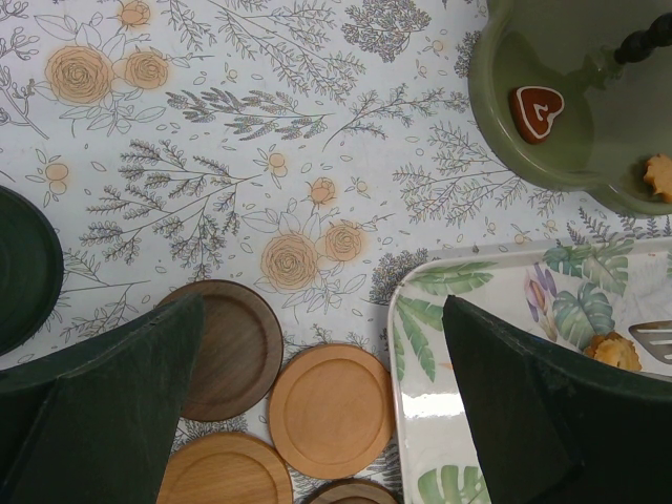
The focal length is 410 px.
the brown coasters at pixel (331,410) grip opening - 85 millimetres.
